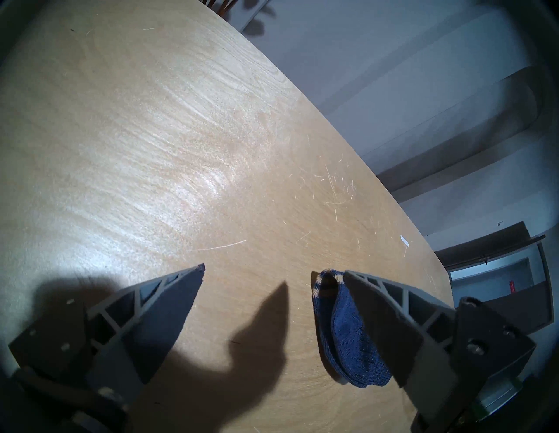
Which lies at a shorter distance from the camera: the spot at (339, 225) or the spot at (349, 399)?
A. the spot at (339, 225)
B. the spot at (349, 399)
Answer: B
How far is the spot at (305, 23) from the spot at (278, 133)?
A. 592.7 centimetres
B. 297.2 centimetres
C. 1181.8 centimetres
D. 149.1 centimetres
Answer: D
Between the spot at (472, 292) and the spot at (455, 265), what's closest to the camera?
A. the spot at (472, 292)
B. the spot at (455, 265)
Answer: B
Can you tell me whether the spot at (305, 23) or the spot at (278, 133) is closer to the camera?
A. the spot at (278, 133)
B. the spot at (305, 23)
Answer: A
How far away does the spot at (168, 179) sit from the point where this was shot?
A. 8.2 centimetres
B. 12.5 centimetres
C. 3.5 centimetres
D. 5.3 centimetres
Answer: B
